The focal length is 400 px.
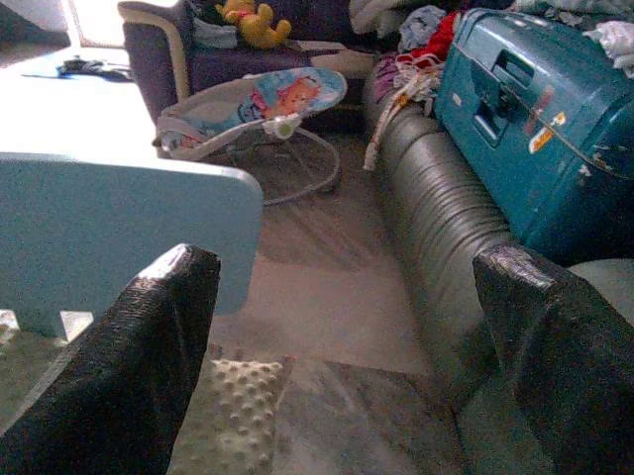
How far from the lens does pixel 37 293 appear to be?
0.472 m

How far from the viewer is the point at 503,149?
699 millimetres

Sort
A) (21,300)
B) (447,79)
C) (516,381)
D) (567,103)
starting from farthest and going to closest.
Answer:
(447,79) > (567,103) > (21,300) > (516,381)

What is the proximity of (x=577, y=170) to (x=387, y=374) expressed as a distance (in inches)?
23.53

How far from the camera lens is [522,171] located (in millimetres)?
643

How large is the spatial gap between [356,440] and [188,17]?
1514 mm

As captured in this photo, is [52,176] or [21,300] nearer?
[52,176]

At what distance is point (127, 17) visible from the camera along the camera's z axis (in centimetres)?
138.4

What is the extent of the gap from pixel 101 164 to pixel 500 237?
58.5 cm

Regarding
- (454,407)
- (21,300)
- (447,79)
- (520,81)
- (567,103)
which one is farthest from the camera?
(447,79)

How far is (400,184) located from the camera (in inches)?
38.74

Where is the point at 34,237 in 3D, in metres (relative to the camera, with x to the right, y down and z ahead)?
(-0.306, 0.002, 0.432)

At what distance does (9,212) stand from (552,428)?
1.646 ft

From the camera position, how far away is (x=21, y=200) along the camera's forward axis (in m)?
0.409

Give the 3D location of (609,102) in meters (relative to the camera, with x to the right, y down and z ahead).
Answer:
(0.365, -0.167, 0.503)

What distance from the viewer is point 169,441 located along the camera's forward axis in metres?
0.073

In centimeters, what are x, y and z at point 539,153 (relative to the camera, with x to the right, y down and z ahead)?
(33.4, -12.4, 60.6)

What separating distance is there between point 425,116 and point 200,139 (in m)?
0.723

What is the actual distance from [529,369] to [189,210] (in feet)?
1.280

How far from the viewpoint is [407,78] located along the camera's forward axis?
3.716 feet

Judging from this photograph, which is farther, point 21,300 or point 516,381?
point 21,300

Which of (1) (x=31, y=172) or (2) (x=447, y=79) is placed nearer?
(1) (x=31, y=172)

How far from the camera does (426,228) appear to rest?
820 mm
